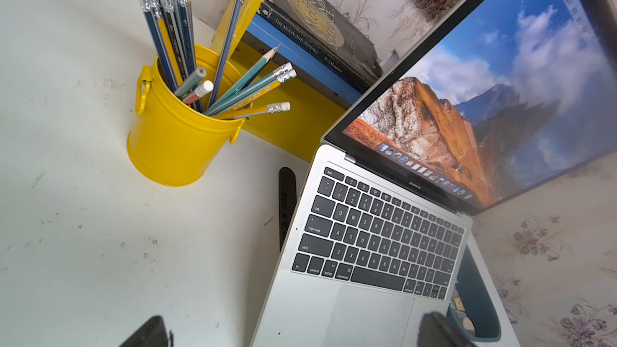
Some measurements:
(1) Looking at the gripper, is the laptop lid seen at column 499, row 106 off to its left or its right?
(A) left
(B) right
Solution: B
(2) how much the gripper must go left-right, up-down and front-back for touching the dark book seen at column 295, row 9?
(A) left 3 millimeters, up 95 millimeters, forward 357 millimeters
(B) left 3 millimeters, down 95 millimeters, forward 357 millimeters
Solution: A
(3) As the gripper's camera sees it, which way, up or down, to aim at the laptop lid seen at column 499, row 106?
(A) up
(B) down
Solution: A
